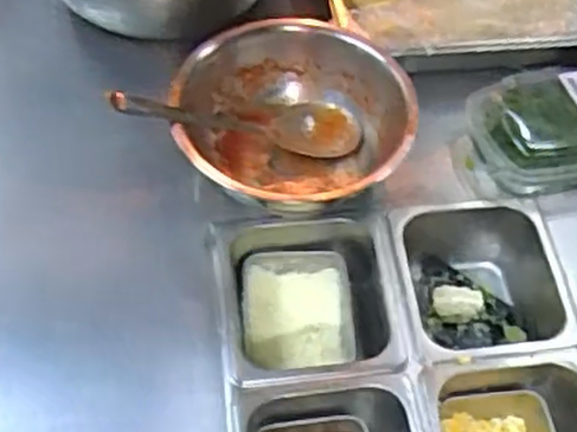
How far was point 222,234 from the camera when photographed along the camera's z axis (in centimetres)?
83.3

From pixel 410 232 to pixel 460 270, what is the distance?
77mm

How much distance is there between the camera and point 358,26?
0.888m

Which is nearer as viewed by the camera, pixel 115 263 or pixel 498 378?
pixel 498 378

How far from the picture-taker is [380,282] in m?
0.793

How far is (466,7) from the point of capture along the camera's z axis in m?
0.904

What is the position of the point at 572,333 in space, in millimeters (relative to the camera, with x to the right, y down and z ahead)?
(264, 109, 752)

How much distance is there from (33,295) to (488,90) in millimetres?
516

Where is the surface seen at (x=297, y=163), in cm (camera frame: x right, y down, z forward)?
(1.0, -5.5, 86.1)

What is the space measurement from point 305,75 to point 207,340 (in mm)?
307

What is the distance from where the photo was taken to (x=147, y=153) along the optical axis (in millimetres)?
854

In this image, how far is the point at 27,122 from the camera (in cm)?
87.2

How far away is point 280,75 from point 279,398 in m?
0.361

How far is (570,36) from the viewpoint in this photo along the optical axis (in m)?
0.899

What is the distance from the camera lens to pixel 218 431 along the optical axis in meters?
0.708

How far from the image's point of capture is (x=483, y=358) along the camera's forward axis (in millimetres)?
737

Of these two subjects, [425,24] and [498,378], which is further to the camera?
[425,24]

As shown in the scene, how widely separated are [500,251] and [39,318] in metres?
0.476

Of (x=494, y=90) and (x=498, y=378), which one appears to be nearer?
(x=498, y=378)

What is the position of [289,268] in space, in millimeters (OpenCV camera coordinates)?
(1, 54, 851)

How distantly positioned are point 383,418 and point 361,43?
389mm
